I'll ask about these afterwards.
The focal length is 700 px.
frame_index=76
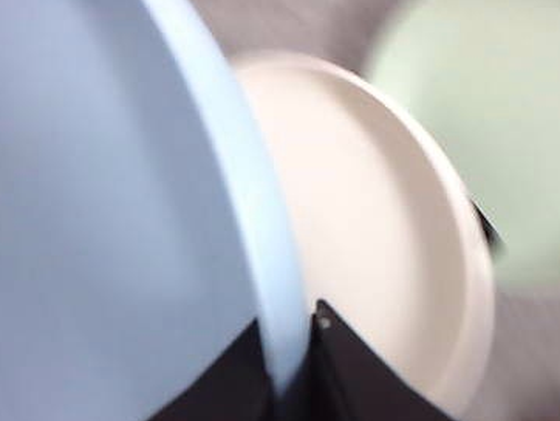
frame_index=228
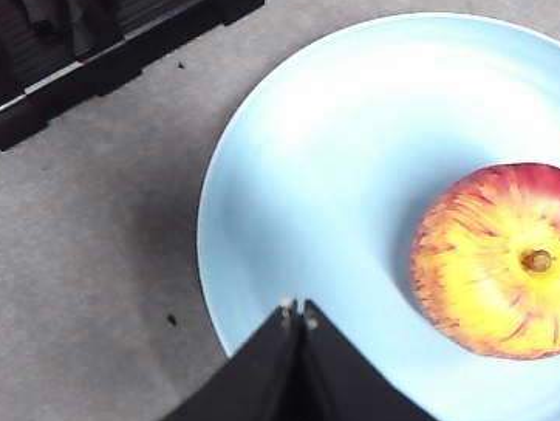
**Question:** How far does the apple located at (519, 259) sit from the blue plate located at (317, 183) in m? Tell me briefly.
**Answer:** About 0.095 meters.

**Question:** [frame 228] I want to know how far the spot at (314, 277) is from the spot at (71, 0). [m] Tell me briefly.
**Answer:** 0.165 meters

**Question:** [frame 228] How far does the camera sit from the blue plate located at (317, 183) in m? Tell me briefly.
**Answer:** I'd say 0.309 meters.

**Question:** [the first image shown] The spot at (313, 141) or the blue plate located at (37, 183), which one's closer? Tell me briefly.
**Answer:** Pretty sure it's the blue plate located at (37, 183).

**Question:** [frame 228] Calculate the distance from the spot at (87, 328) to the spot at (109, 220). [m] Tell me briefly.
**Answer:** ~0.047 meters

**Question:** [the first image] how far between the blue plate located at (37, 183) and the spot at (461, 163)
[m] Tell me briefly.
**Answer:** Close to 0.307 meters.

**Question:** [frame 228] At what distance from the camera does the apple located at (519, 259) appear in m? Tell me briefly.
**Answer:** 0.249 meters from the camera.

